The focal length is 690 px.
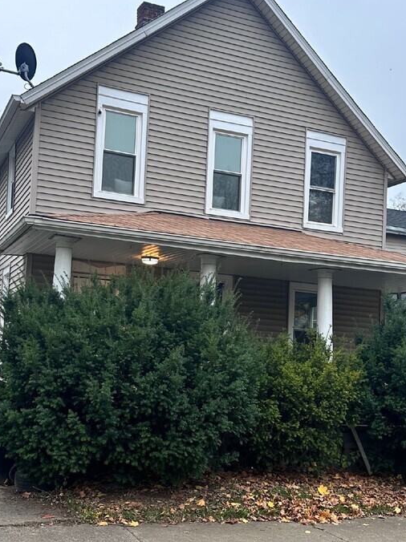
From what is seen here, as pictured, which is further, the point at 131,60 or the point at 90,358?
the point at 131,60

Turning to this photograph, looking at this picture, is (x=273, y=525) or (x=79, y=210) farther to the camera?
(x=79, y=210)

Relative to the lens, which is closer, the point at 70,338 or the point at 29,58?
the point at 70,338

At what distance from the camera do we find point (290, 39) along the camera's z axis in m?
14.2

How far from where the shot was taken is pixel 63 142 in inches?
470

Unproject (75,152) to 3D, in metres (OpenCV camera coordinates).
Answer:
(-2.21, -2.04, 11.99)

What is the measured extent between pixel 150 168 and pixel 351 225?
456 cm

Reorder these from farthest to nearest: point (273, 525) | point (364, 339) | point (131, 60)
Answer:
point (131, 60)
point (364, 339)
point (273, 525)

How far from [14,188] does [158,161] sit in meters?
3.04

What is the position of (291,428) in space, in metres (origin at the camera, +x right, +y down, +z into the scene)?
(1.12, 2.00, 8.72)

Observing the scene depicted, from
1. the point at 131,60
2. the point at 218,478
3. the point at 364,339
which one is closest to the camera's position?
the point at 218,478

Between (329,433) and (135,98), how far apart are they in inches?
277

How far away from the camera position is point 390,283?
542 inches

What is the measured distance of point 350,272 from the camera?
12324 mm

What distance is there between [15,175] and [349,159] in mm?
6855

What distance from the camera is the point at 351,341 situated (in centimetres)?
1436

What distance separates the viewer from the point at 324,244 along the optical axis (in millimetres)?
12744

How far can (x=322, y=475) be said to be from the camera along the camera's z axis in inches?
366

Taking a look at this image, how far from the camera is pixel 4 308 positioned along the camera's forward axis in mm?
8550

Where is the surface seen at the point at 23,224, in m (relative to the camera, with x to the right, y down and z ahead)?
(-2.47, -0.65, 9.52)

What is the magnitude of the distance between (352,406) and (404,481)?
1.33 meters

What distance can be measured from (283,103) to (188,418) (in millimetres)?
8583

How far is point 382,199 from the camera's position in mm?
14976
